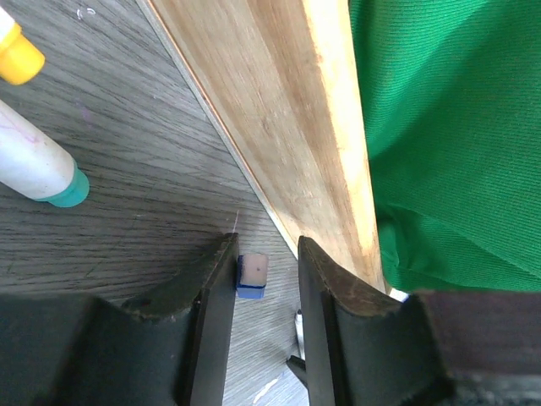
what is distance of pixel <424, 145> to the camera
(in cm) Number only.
18.4
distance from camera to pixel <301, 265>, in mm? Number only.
134
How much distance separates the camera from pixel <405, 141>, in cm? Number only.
19.5
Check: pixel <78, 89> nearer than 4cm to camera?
Nope.
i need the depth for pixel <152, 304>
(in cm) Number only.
7.2
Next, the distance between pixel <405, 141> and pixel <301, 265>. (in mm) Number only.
110
